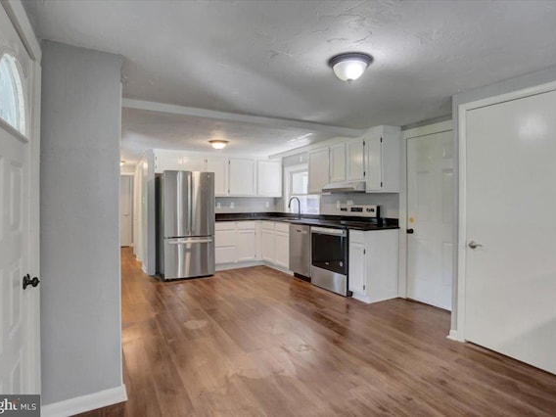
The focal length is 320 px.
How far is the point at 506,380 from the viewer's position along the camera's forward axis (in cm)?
221

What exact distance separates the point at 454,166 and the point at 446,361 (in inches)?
65.3

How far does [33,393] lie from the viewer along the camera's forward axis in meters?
1.75

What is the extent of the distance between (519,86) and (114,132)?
2.99 metres

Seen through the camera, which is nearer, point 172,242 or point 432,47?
point 432,47

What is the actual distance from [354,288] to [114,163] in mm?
3103

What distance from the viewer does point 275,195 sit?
6.61 metres

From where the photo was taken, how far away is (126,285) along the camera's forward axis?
4839 mm

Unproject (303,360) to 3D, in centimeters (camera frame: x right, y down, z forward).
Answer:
(21, 120, 252)

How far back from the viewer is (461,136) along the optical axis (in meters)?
2.81

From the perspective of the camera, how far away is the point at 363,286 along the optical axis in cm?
390

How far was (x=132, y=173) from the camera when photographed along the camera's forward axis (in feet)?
29.4

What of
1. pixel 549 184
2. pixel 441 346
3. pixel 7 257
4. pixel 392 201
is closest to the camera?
pixel 7 257

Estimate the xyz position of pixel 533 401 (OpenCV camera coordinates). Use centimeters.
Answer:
(161, 122, 198)

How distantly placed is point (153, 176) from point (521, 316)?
524 centimetres

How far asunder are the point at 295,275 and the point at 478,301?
2.90 metres

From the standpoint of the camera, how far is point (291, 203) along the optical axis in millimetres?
6359

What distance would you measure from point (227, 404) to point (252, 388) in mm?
221

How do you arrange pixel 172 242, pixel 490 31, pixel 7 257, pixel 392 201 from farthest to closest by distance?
1. pixel 172 242
2. pixel 392 201
3. pixel 490 31
4. pixel 7 257

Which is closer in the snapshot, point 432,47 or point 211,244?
point 432,47

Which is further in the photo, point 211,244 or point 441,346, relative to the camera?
point 211,244

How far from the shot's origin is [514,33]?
1.81m

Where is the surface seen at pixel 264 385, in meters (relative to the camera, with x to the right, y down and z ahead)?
(-0.09, 1.21, 2.19)
